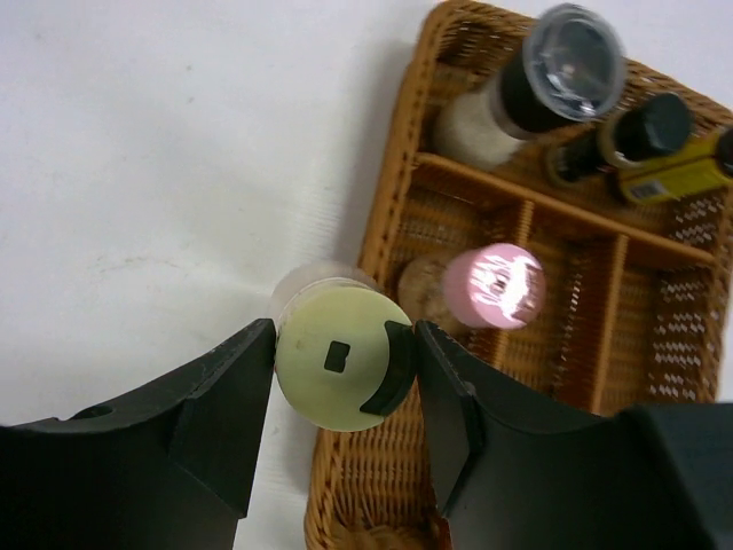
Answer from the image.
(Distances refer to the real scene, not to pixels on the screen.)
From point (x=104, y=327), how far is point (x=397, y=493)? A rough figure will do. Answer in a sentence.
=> The distance separating point (x=104, y=327) and point (x=397, y=493) is roughly 24 cm.
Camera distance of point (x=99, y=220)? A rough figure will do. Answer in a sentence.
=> The photo places point (x=99, y=220) at a depth of 31 cm.
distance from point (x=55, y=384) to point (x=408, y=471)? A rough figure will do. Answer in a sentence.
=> The direct distance between point (x=55, y=384) and point (x=408, y=471) works out to 25 cm.
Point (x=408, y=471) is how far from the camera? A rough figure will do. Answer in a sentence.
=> The distance from the camera to point (x=408, y=471) is 34 cm.
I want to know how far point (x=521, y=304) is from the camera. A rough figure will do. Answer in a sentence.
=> From where the picture was taken, point (x=521, y=304) is about 25 cm away.
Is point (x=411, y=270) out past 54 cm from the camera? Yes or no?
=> no
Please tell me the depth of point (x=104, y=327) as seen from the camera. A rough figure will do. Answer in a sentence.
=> From where the picture was taken, point (x=104, y=327) is about 30 cm away.
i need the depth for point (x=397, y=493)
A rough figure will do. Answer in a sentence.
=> Measured from the camera, point (x=397, y=493) is 33 cm away.
